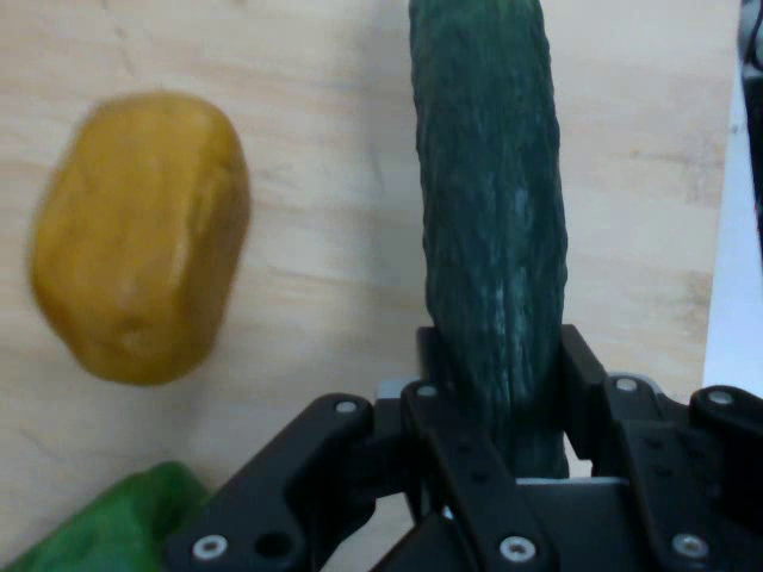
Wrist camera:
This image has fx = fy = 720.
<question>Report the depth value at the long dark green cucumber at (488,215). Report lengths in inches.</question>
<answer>6.7in</answer>
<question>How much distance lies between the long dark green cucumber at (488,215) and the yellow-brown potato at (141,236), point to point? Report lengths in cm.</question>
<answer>9.5cm</answer>
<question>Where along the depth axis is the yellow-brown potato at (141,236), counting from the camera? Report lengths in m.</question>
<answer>0.197m</answer>
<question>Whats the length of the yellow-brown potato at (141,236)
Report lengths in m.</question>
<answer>0.084m</answer>
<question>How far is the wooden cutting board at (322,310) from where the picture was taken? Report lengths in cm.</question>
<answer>23.2cm</answer>
